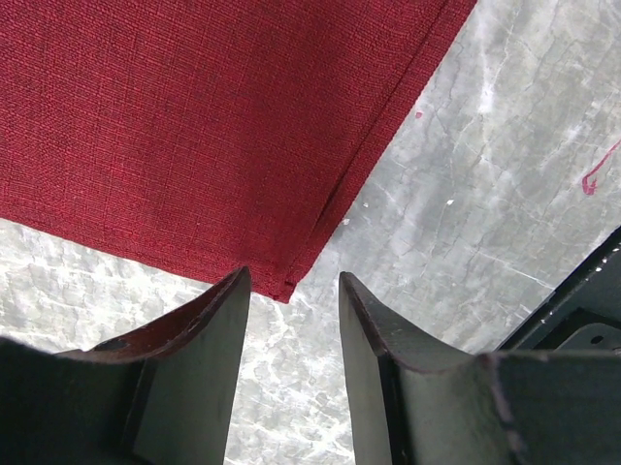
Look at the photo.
Tell me the depth offset from pixel (x=232, y=56) to pixel (x=432, y=163).
[A] 2.6 centimetres
[B] 4.0 centimetres

A

What depth would a depth sensor at the camera report for pixel (x=393, y=43)?
[A] 24.5 centimetres
[B] 12.4 centimetres

B

In the actual world, pixel (x=114, y=261) is how far from pixel (x=393, y=43)?
[A] 24.2 centimetres
[B] 14.4 centimetres

B

What's the camera depth reading for pixel (x=410, y=41)?
[A] 12.4 centimetres
[B] 2.0 centimetres
[C] 6.7 centimetres
[D] 3.7 centimetres

A

farther from camera: pixel (x=22, y=97) or pixel (x=114, y=261)?
[A] pixel (x=114, y=261)
[B] pixel (x=22, y=97)

A

Give the 3D distance separating pixel (x=232, y=56) and pixel (x=410, y=41).
[A] 5.9 centimetres
[B] 2.9 centimetres

A

